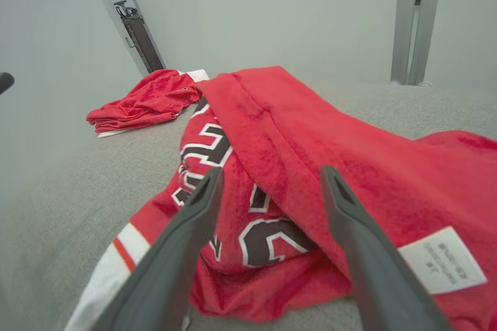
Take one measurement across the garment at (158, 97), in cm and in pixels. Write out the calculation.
Actual span: about 24.2 cm
Edges: (98, 137), (202, 70)
Span in pixels = sqrt((202 - 98)^2 + (137 - 70)^2) = 124 px
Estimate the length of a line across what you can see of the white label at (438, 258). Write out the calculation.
Actual span: about 2.4 cm
Edges: (424, 237), (459, 289)
Span in pixels = sqrt((459 - 424)^2 + (289 - 237)^2) = 63 px
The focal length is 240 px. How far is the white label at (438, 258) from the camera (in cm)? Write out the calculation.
Depth = focal length * actual span / span in pixels = 240 * 2.4 / 63 = 9.1 cm
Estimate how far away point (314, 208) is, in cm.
11.9
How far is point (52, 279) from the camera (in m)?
0.230
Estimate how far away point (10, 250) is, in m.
0.284
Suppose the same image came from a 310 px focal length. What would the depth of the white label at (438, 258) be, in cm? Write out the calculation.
Depth = focal length * actual span / span in pixels = 310 * 2.4 / 63 = 11.8 cm
